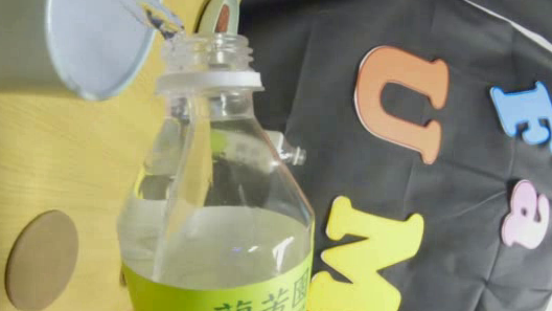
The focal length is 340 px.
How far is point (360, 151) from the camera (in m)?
0.746
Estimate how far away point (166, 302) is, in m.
0.089
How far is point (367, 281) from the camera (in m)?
0.742
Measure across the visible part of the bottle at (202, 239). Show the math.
Physical size ≈ 5.9 cm
Edge pixels: (122, 264), (308, 208)
Size in pixels = √((308 − 122)² + (264 − 208)²) = 194 px
